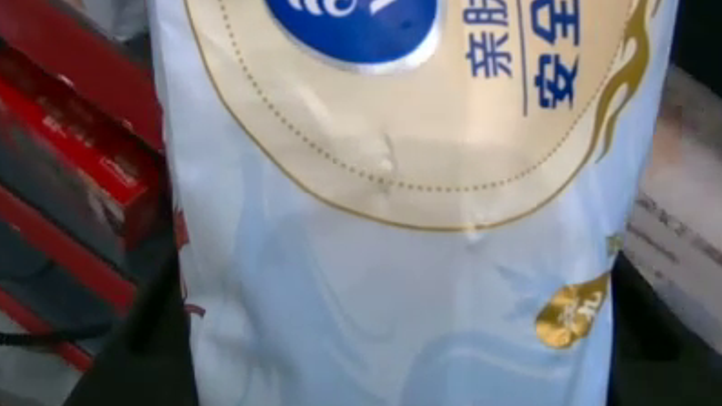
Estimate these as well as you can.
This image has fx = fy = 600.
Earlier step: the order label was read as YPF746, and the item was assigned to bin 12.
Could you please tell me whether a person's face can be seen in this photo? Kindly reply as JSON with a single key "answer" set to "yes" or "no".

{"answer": "no"}

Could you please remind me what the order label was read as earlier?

The order label was read as YPF746.

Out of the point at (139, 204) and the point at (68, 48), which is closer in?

point at (68, 48)

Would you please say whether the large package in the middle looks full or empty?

It looks full.

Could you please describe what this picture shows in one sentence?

A light blue plastic package with a cream rounded panel, a blue oval logo and Chinese characters is seen close up between dark gripper fingers, with red items in the background on the left.

